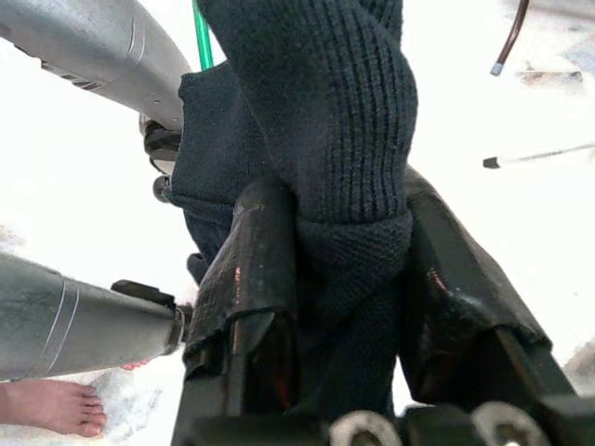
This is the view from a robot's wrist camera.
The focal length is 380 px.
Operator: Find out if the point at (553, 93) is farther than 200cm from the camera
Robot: No.
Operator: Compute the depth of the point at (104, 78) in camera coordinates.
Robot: Approximately 30.3cm.
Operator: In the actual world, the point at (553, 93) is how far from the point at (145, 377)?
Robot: Approximately 123.9cm.
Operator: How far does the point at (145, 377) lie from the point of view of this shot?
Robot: Approximately 77.8cm.
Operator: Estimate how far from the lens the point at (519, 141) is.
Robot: Approximately 97.6cm.
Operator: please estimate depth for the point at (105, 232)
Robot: Approximately 84.0cm.
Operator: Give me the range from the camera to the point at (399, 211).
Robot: Approximately 6.3cm.
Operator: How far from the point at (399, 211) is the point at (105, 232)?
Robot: Approximately 89.9cm.
